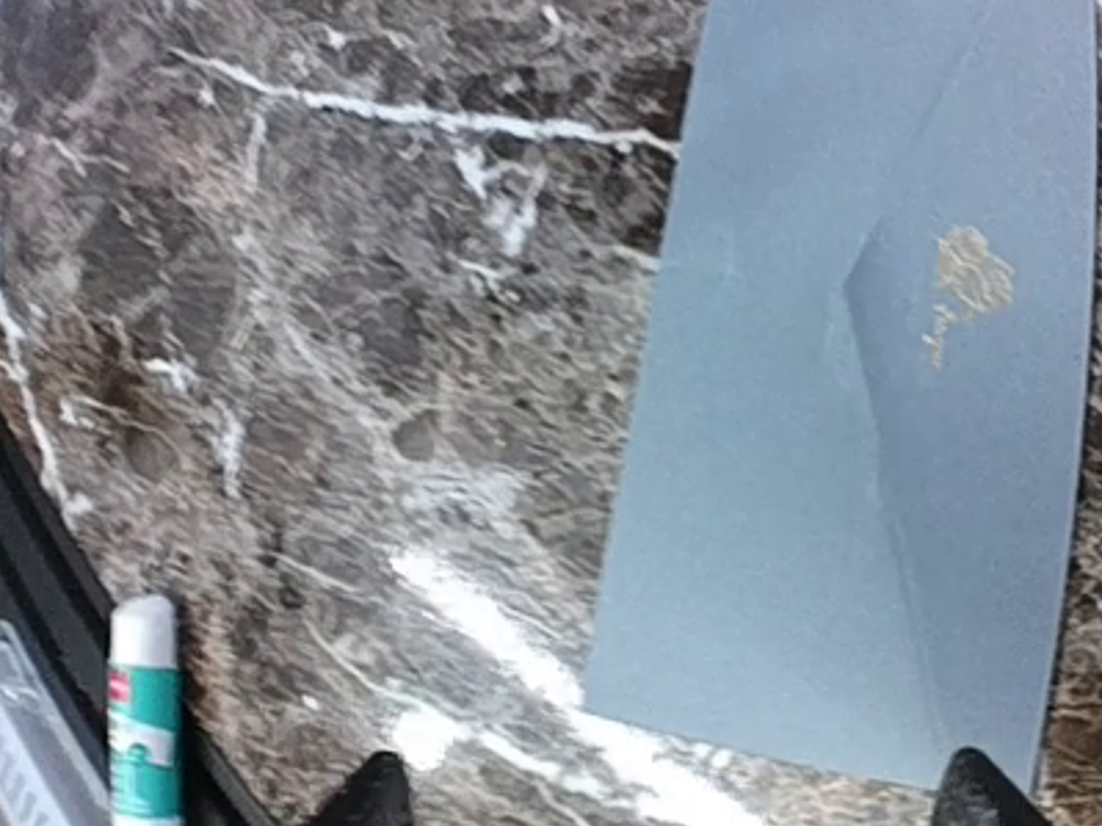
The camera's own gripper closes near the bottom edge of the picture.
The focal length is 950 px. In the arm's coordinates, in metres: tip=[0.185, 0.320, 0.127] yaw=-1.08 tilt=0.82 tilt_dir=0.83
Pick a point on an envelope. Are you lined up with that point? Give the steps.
Envelope: pixel (841, 553)
Where the gripper would land, going straight down: (853, 701)
Gap right in the image ≈ -0.002 m
Gap up in the image ≈ 0.034 m
Image right, in the arm's axes = (cos(yaw), sin(yaw)) = (cos(-1.08), sin(-1.08)) = (0.471, -0.882)
Image up, in the arm's axes = (-sin(yaw), cos(yaw)) = (0.882, 0.471)
Move = gap right × image right + gap up × image up = -0.002 × (0.471, -0.882) + 0.034 × (0.882, 0.471) = (0.029, 0.018) m
Target = tip + move = (0.185, 0.320) + (0.029, 0.018) = (0.214, 0.338) m
Length of the move = √(0.029² + 0.018²) = 0.034 m
Lined up (within 0.02 m)? 0.034 ≥ 0.02, so no
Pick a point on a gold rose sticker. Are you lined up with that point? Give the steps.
Gold rose sticker: pixel (976, 277)
Where the gripper would land, going straight down: (853, 701)
Gap right in the image ≈ 0.034 m
Gap up in the image ≈ 0.095 m
Image right, in the arm's axes = (cos(yaw), sin(yaw)) = (cos(-1.08), sin(-1.08)) = (0.471, -0.882)
Image up, in the arm's axes = (-sin(yaw), cos(yaw)) = (0.882, 0.471)
Move = gap right × image right + gap up × image up = 0.034 × (0.471, -0.882) + 0.095 × (0.882, 0.471) = (0.100, 0.015) m
Target = tip + move = (0.185, 0.320) + (0.100, 0.015) = (0.285, 0.335) m
Length of the move = √(0.100² + 0.015²) = 0.101 m
Lined up (within 0.02 m)? 0.101 ≥ 0.02, so no
